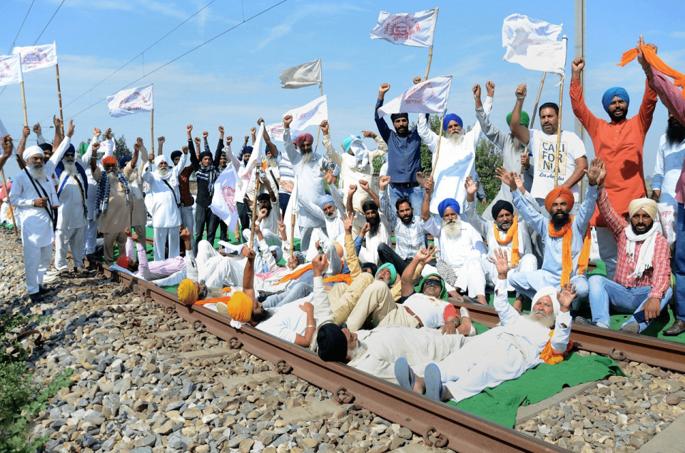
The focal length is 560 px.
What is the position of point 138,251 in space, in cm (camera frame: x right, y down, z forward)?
(-331, 41, 917)

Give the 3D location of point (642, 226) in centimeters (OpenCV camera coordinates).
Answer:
(299, 0, 562)

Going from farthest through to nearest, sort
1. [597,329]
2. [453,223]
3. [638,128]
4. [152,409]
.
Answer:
[453,223]
[638,128]
[597,329]
[152,409]

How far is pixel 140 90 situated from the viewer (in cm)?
1245

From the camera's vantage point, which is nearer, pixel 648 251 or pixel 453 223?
pixel 648 251

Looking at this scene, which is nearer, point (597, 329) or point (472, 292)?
point (597, 329)

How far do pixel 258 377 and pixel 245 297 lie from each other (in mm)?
1103

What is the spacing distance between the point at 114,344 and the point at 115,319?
1.20 meters

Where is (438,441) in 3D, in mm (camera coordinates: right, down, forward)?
(613, 1376, 3602)

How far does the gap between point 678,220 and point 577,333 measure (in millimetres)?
1495

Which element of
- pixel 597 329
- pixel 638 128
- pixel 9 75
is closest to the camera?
pixel 597 329

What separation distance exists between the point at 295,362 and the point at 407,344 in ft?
3.34

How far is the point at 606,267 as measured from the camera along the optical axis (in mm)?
6508

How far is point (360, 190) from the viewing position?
930cm

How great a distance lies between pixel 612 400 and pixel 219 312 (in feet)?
13.5

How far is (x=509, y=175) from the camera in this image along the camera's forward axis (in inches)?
260

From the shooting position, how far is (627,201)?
6.40m

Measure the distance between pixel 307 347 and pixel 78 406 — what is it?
1968 mm

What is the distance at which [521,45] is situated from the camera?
7.23 m

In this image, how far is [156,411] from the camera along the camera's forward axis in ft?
14.3

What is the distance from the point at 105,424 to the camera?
4164 millimetres

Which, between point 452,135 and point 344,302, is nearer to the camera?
point 344,302

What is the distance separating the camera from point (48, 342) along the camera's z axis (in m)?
6.62
